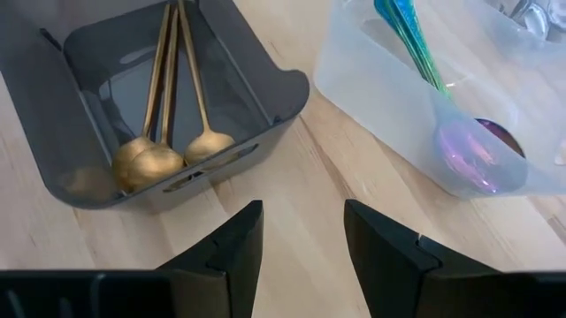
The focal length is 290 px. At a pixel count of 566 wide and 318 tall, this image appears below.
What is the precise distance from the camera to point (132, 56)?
0.24 meters

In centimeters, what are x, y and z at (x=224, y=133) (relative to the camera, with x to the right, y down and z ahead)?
(-4.5, -2.2, 22.9)

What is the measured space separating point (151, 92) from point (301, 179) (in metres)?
0.14

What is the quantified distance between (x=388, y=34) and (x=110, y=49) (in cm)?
25.9

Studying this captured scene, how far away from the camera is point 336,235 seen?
0.701 ft

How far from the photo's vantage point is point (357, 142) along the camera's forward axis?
0.24 meters

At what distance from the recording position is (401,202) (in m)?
0.23

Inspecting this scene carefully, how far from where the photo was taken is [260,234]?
0.09 m

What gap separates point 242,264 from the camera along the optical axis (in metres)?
0.07

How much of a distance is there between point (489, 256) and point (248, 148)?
206mm

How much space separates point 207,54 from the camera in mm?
251

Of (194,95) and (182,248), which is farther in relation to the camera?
(194,95)

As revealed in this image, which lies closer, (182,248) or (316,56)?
(182,248)

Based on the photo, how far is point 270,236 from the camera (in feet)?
0.68

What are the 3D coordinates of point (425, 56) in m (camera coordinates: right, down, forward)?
(0.126, -0.091, 0.248)

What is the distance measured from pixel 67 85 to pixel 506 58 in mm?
406

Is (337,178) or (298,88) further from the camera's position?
(337,178)

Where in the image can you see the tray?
(199, 172)
